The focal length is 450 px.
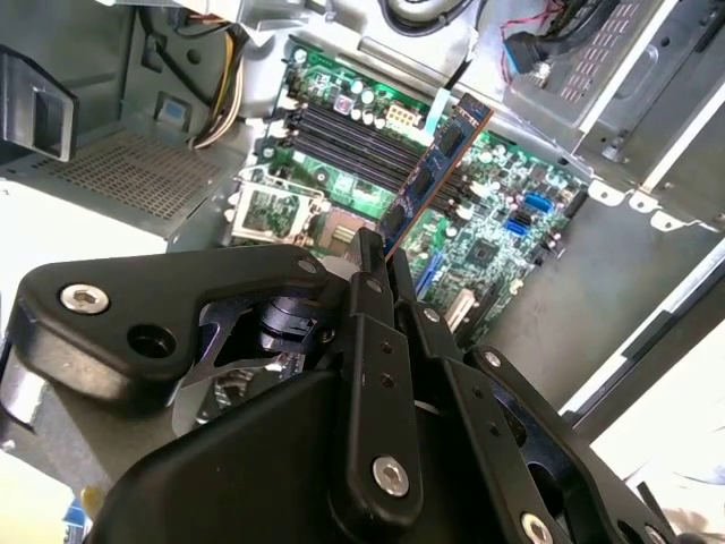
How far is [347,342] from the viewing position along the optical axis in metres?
0.095

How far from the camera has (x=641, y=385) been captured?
23.5 centimetres

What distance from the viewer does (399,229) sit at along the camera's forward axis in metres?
0.163

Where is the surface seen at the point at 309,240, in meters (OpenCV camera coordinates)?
(-0.043, -0.025, 0.370)

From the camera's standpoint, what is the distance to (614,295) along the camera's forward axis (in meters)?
0.284

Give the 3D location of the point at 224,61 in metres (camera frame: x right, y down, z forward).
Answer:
(-0.097, -0.148, 0.315)

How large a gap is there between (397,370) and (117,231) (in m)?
0.186

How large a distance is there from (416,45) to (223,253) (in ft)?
0.882

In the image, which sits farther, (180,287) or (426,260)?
(426,260)

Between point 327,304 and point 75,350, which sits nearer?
point 75,350

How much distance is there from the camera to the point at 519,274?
38.1 cm

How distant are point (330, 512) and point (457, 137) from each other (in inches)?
4.83

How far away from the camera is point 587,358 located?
0.941 ft

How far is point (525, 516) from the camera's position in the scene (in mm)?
65

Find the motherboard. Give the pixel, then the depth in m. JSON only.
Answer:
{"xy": [504, 198], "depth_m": 0.348}

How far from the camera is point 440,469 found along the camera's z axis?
0.252 ft

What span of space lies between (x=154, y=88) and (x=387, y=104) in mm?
172

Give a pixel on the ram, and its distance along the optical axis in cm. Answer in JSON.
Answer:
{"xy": [436, 170], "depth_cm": 15.4}
